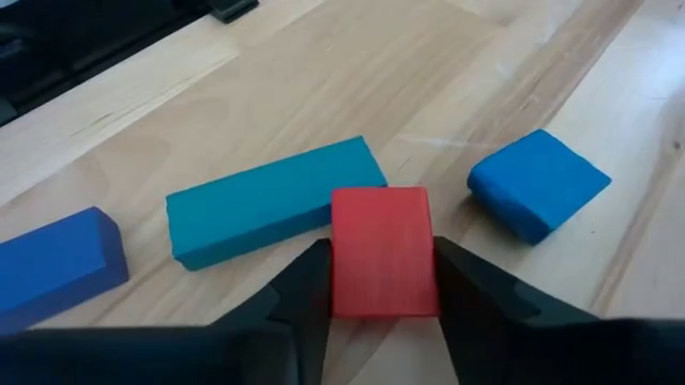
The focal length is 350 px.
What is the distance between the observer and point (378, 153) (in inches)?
5.59

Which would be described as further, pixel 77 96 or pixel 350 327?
pixel 77 96

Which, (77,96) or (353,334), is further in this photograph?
(77,96)

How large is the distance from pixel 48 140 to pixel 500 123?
196 mm

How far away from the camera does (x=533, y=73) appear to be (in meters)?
0.167

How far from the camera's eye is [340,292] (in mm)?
94

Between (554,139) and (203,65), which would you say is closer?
(554,139)

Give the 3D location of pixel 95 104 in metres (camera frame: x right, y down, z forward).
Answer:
(-0.116, -0.042, 0.160)

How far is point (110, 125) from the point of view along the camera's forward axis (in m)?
0.152

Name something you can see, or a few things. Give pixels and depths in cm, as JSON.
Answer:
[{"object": "stubby blue block", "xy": [537, 182], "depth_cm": 10.9}, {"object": "long teal bar", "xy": [273, 212], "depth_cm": 11.2}, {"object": "dark blue bar", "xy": [54, 262], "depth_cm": 10.4}, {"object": "small red rectangular block", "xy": [382, 251], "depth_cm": 9.9}]

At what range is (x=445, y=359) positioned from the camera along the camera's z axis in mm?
102

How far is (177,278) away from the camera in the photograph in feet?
0.379

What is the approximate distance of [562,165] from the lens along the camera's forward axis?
113 mm

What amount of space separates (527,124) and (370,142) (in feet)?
0.226

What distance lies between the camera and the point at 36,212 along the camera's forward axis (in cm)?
13.0

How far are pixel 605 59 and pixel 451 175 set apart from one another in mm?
113

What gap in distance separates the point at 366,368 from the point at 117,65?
184 millimetres

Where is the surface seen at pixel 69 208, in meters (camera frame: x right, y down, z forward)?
(-0.105, 0.005, 0.131)
